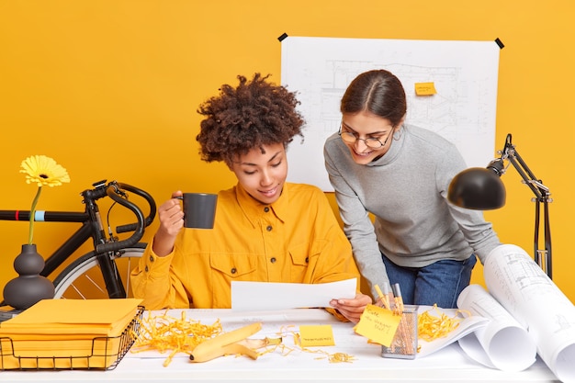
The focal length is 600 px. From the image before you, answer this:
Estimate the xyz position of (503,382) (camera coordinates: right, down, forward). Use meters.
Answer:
(0.41, 0.36, 1.12)

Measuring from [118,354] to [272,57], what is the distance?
1.70 meters

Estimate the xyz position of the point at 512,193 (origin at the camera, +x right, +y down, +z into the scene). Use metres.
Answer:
(1.03, 0.01, 2.72)

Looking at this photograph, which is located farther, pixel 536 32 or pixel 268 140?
pixel 536 32

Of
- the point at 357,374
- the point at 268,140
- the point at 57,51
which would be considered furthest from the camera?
the point at 57,51

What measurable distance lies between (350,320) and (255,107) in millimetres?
698

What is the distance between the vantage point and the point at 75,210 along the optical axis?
264 cm

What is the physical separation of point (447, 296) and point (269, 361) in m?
1.12

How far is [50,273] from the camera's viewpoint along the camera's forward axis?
2.49m

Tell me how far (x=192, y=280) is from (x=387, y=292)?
2.34 ft

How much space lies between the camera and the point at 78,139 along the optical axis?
260cm

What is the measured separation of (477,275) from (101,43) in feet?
6.48

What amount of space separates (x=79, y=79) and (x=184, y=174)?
0.60 m

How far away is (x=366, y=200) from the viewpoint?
2.04 meters

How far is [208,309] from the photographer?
1698mm

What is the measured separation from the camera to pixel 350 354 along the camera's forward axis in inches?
49.6

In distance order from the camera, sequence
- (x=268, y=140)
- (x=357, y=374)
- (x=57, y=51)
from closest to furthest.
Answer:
(x=357, y=374) < (x=268, y=140) < (x=57, y=51)

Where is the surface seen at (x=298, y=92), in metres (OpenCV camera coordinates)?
(0.05, -0.43, 2.60)

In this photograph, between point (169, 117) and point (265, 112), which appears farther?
point (169, 117)

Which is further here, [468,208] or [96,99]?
[96,99]

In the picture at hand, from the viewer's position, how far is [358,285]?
6.14 feet

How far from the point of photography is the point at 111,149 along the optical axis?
260 centimetres

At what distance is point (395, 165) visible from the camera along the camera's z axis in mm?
1964
